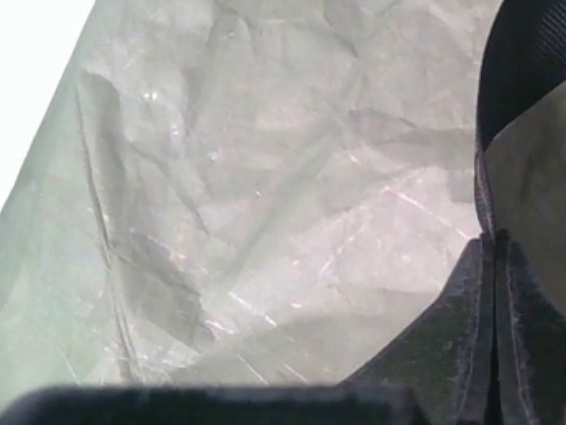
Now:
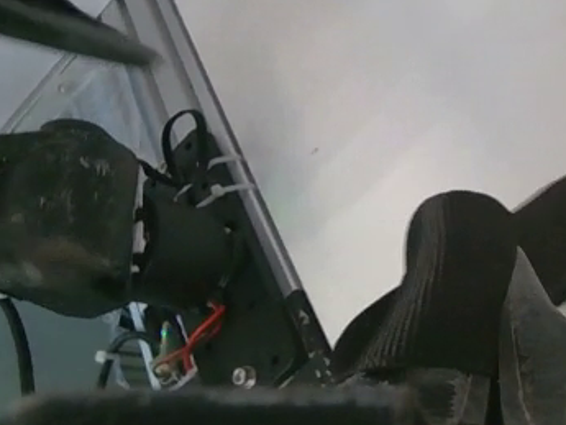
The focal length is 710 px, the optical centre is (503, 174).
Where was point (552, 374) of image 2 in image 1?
on the gripper
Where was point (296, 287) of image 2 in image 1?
out of view
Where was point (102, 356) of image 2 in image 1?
out of view
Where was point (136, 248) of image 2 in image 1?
out of view
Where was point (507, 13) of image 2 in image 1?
out of view
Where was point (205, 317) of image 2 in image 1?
out of view
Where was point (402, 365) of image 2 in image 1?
on the gripper
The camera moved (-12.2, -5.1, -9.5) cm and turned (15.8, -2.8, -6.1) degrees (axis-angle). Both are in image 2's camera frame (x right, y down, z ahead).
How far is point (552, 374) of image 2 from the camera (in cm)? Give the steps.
Same point in image 1: it moves with the camera, so can't triangulate
Depth ≈ 8.0 cm
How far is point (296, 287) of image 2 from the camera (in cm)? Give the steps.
Same point in image 1: out of view, so can't triangulate
Depth ≈ 41.5 cm
